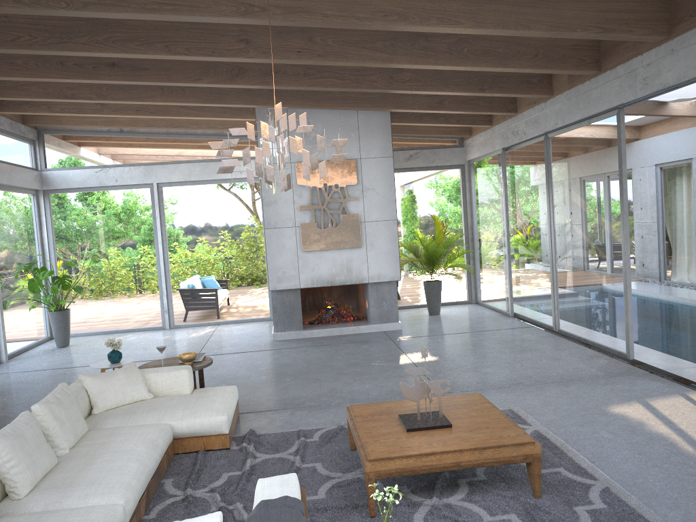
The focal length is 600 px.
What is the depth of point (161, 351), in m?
5.73
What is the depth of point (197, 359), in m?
6.15
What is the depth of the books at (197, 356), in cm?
615.2
